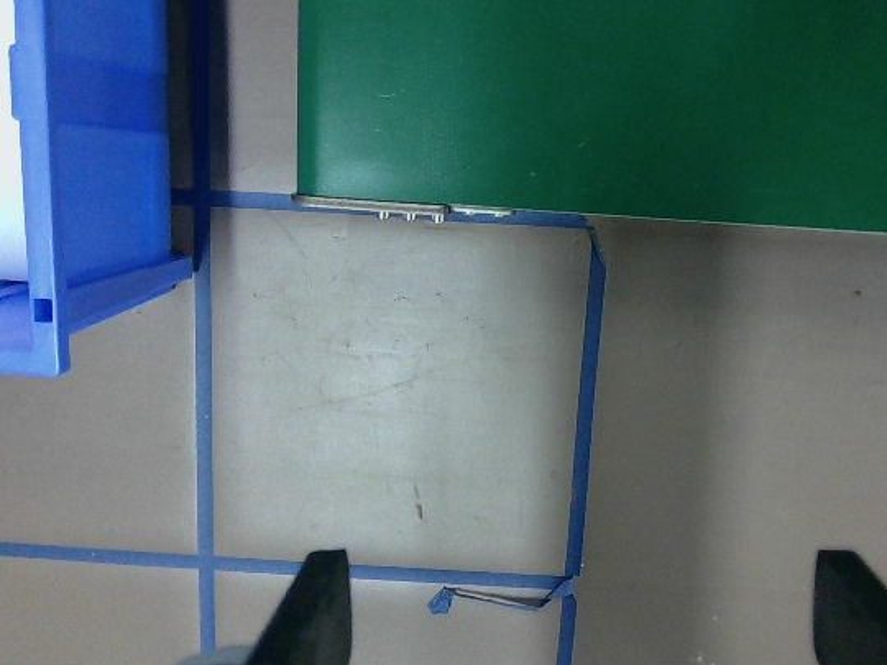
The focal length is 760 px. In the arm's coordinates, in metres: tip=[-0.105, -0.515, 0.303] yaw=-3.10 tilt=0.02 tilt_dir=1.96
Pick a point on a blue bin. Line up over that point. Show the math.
Blue bin: pixel (89, 55)
Spot straight below the gripper: (549, 317)
Gap right in the picture ≈ -0.215 m
Gap up in the picture ≈ 0.146 m
Picture right, in the arm's axes = (cos(yaw), sin(yaw)) = (cos(-3.10), sin(-3.10)) = (-0.999, -0.042)
Picture up, in the arm's axes = (-sin(yaw), cos(yaw)) = (0.042, -0.999)
Move = gap right * picture right + gap up * picture up = -0.215 * (-0.999, -0.042) + 0.146 * (0.042, -0.999) = (0.221, -0.137) m
Target = tip + move = (-0.105, -0.515) + (0.221, -0.137) = (0.116, -0.652) m
Distance to move = sqrt(0.221^2 + (-0.137)^2) = 0.260 m
Lined up before the move (within 0.02 m)? 0.260 >= 0.02, so no
